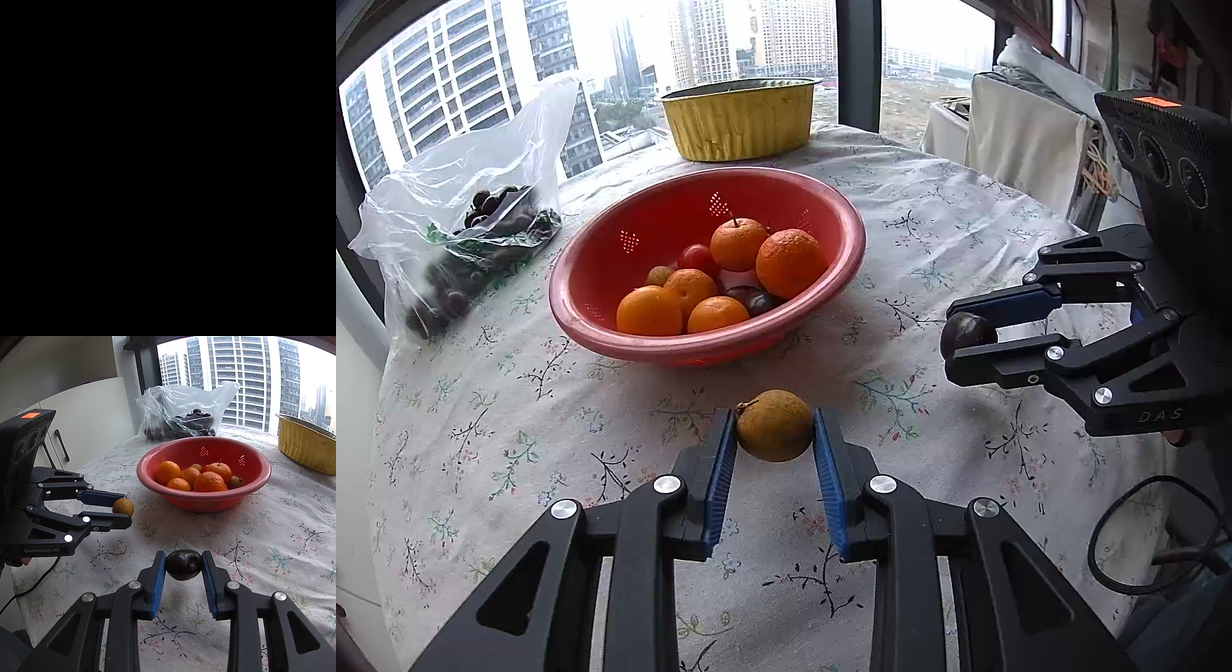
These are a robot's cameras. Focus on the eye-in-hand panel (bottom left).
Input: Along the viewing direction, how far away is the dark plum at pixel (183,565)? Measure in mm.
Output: about 103 mm
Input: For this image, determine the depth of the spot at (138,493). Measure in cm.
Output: about 27 cm
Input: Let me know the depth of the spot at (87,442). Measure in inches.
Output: about 21 in
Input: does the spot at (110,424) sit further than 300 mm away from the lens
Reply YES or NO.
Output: YES
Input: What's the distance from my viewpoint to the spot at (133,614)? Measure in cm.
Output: about 6 cm
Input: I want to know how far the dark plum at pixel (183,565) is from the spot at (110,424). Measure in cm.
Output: about 67 cm
